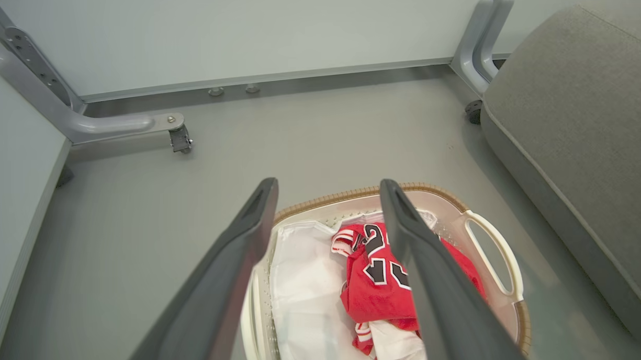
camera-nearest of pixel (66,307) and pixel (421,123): pixel (66,307)
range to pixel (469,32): 0.626 m
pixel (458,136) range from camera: 0.625 m
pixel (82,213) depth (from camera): 0.473 m
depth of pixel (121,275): 0.418 m
